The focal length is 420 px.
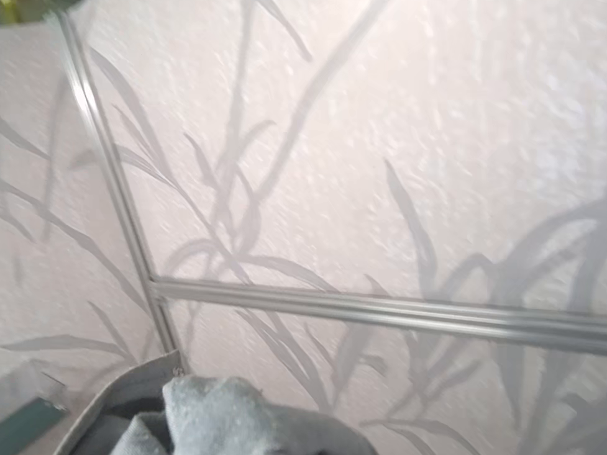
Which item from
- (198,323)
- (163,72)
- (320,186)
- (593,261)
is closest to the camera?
(593,261)

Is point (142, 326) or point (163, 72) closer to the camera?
point (163, 72)

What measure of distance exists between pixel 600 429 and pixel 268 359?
509 mm

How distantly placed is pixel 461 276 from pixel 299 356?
33.8 cm

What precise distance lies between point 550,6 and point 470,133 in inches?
4.99

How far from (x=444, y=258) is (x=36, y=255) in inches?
27.37

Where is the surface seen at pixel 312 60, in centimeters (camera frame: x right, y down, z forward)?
(0.5, -20.8, 59.4)

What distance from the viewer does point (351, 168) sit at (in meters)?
0.629

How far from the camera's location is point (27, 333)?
2.269 ft

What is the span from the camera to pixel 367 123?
595 millimetres

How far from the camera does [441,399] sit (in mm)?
702

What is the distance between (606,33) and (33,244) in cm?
83.8

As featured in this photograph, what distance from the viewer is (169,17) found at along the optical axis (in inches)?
26.14

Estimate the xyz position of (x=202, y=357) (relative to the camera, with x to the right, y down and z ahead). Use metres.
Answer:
(-0.246, 0.295, 0.964)

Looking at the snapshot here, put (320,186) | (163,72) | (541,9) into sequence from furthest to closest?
(163,72)
(320,186)
(541,9)

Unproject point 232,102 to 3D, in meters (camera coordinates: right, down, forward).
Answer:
(-0.119, -0.185, 0.672)

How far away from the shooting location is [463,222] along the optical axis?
59.1 cm

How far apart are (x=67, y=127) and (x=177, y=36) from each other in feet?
1.002

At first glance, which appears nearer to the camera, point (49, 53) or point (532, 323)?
point (532, 323)

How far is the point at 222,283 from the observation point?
83.6 centimetres

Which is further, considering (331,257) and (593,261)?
(331,257)

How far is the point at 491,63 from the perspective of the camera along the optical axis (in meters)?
0.516

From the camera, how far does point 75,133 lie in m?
0.794
